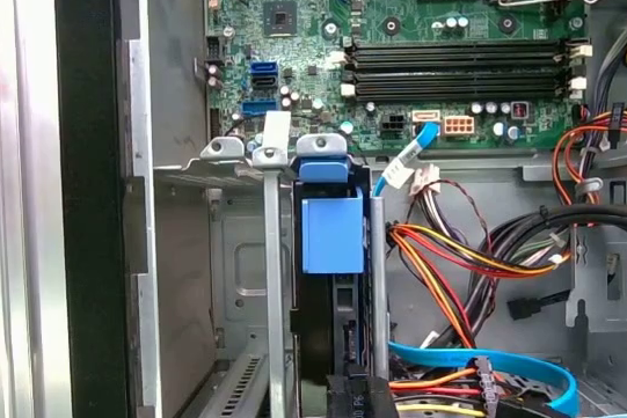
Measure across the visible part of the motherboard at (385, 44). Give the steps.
True size ≈ 23.2 cm
Edges: (206, 44), (578, 44)
Size in pixels = 578 - 206 = 372 px
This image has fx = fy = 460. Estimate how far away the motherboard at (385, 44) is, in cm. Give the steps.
Distance = focal length · true size / size in pixels = 460 · 23.2 / 372 = 28.7 cm
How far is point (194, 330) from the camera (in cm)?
25.9
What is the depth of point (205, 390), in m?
0.25
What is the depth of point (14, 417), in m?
0.33
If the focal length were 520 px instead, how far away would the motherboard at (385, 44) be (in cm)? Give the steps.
Distance = focal length · true size / size in pixels = 520 · 23.2 / 372 = 32.4 cm
